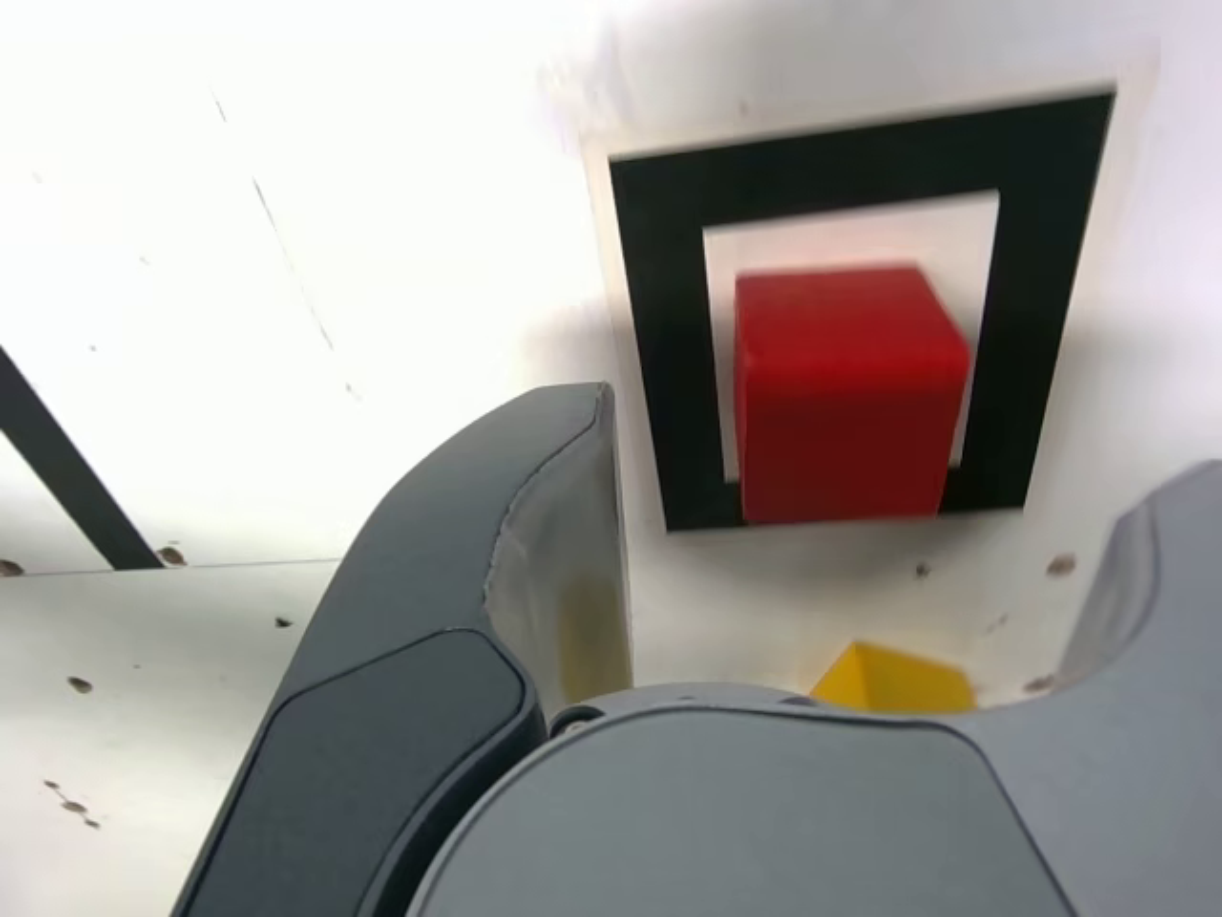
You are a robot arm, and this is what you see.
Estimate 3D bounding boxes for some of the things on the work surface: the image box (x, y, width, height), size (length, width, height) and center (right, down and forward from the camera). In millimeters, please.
1. red cube: [735, 267, 235, 256], [40, 38, 42], [47, -16, 159] mm

